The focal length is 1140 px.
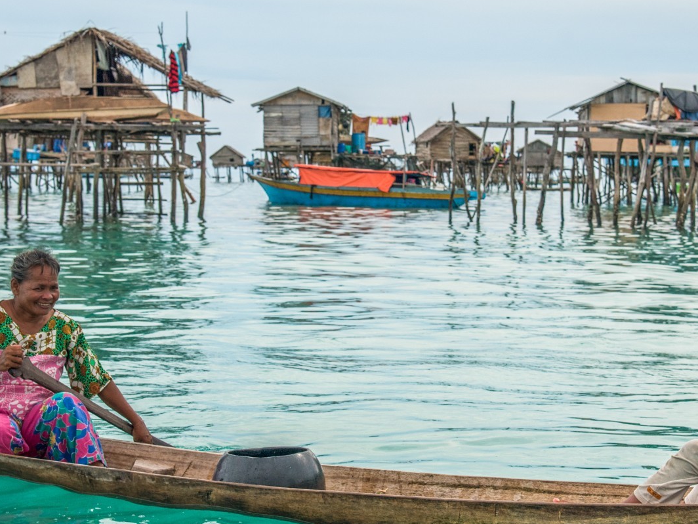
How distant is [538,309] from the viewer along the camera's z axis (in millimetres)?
13499

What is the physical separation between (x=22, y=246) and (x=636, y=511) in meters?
19.9

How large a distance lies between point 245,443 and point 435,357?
333 centimetres

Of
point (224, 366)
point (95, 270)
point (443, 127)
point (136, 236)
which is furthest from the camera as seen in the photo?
point (443, 127)

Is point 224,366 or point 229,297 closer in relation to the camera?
point 224,366

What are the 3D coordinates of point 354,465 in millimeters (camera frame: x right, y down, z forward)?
(31, 1139, 6350)

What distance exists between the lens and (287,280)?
56.0 ft

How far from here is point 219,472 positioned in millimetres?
5221

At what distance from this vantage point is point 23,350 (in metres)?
5.43

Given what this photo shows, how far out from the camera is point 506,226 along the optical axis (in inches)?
1286

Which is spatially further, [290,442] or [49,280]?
[290,442]

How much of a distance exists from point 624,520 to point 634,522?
3cm

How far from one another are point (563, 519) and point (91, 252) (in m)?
17.8

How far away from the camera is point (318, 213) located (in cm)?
3930

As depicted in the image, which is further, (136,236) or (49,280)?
(136,236)

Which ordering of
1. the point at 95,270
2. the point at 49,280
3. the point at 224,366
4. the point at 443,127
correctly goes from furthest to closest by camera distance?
the point at 443,127, the point at 95,270, the point at 224,366, the point at 49,280

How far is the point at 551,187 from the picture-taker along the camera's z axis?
66.4 meters

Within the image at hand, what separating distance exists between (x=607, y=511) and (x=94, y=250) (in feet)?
60.0

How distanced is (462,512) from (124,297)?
10.4 metres

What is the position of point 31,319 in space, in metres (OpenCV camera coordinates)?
(-1.51, 0.27, 5.45)

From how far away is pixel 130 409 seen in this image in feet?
18.7

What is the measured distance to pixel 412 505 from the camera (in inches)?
178

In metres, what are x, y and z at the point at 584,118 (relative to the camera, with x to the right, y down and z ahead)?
(9.05, -5.49, 43.96)
